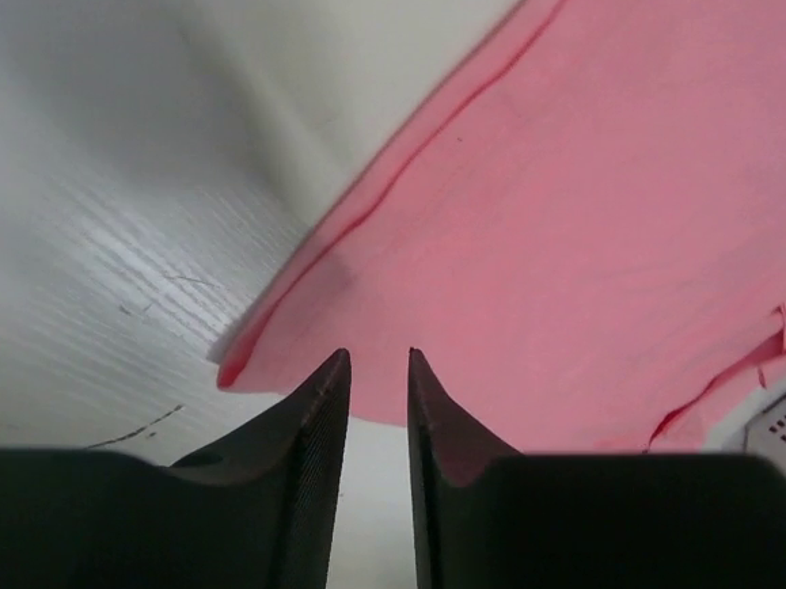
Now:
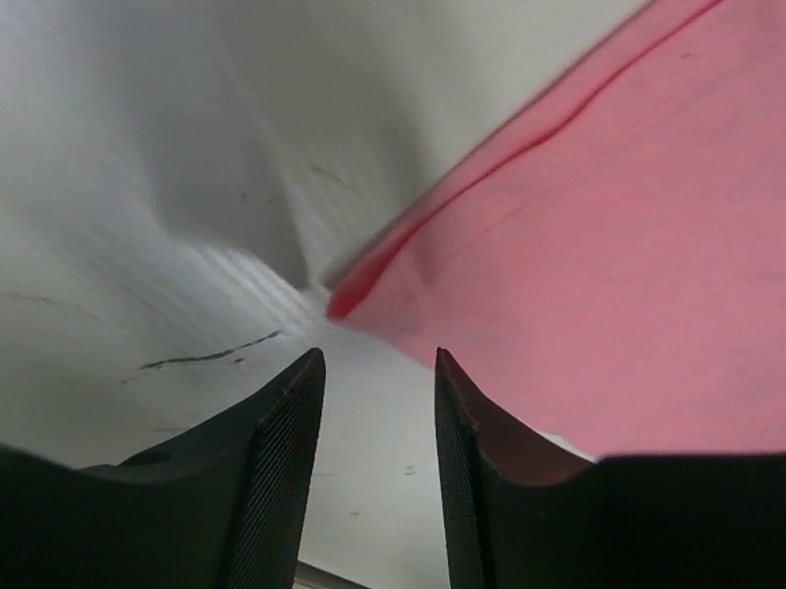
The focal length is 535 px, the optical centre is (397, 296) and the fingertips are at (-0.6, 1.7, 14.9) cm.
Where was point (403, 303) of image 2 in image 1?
[279, 364]
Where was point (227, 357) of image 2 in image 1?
[141, 434]
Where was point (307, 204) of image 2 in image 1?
[179, 303]
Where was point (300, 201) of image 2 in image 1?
[173, 302]
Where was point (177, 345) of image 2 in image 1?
[93, 433]
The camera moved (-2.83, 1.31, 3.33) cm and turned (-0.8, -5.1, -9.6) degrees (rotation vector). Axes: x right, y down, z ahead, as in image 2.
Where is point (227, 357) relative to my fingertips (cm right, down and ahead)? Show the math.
Match in image 1: (141, 434)
Lens distortion: small
Without the rotation = (141, 434) rotated by (0.8, 5.1, 9.6) degrees = (180, 382)
Disparity in x = 180 − 227 = -47 px
Pixels from centre = 180 − 397 = -217 px
Depth = (focal length × move right − pixels from centre × move ahead) ÷ disparity = (535 × (-2.83) − (-217) × 3.33) ÷ (-47) = (-1514.05 − (-722.61)) ÷ (-47) = -791.44 ÷ (-47) = 16.8 cm
Right of the camera = (x − centre x) × depth ÷ focal length = (227 − 397) × 16.8 ÷ 535 = -5.3 cm
Down from the camera = (y − centre y) × depth ÷ focal length = (357 − 296) × 16.8 ÷ 535 = 1.9 cm
Offset = (right, down, depth) − fingertips = (-5.3, 1.9, 16.8) − (-0.6, 1.7, 14.9) = (-4.7, 0.2, 1.9) cm
Between the fingers? maybe
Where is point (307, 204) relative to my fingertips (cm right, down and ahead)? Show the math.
Match in image 1: (179, 303)
Lens distortion: small
Without the rotation = (179, 303) rotated by (0.8, 5.1, 9.6) degrees = (235, 264)
Disparity in x = 235 − 307 = -72 px
Pixels from centre = 235 − 397 = -162 px
Depth = (focal length × move right − pixels from centre × move ahead) ÷ disparity = (535 × (-2.83) − (-162) × 3.33) ÷ (-72) = (-1514.05 − (-539.46)) ÷ (-72) = -974.59 ÷ (-72) = 13.5 cm
Right of the camera = (x − centre x) × depth ÷ focal length = (307 − 397) × 13.5 ÷ 535 = -2.3 cm
Down from the camera = (y − centre y) × depth ÷ focal length = (204 − 296) × 13.5 ÷ 535 = -2.3 cm
Offset = (right, down, depth) − fingertips = (-2.3, -2.3, 13.5) − (-0.6, 1.7, 14.9) = (-1.7, -4.0, -1.4) cm
Between the fingers? no
